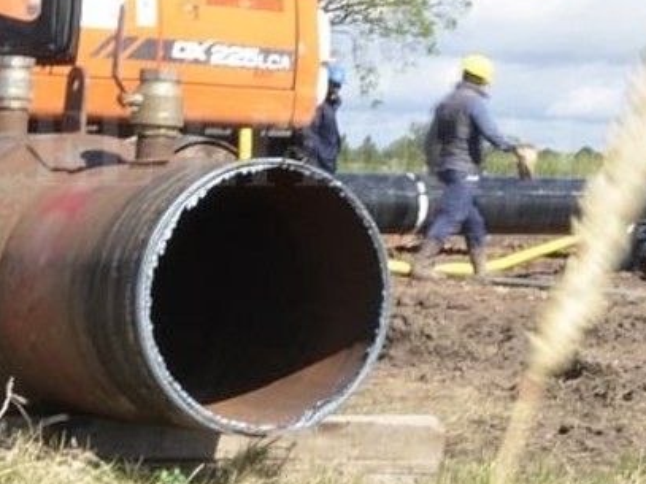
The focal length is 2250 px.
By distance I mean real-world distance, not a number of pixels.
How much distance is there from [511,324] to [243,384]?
7.31m

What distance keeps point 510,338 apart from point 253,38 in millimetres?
2169

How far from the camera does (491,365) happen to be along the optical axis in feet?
36.7

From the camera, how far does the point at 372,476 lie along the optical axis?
6.21 metres

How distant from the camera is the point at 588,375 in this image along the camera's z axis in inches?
417

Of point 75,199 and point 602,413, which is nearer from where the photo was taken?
point 75,199

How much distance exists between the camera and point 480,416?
9047 mm

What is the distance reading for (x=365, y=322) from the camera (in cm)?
562

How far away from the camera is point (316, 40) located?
12923 millimetres

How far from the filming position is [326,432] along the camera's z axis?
20.2ft

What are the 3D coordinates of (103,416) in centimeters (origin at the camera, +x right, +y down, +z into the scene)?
(-51, 41, 528)

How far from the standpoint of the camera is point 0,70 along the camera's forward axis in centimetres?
682

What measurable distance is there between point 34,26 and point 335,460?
3.34m

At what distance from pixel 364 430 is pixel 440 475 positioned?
0.46 m

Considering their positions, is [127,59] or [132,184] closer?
[132,184]

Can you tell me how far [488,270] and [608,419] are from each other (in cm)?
812

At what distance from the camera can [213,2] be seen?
12.0 m

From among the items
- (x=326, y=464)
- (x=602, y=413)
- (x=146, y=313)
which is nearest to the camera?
(x=146, y=313)

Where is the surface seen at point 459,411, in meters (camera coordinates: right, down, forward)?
(0.55, 0.69, 9.16)

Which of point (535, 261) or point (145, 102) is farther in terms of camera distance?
point (535, 261)

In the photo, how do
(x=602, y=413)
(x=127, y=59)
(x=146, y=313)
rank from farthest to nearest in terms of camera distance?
(x=127, y=59), (x=602, y=413), (x=146, y=313)

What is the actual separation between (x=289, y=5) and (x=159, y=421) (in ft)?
25.6

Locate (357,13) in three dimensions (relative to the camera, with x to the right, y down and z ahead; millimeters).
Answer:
(720, -4712, 46219)
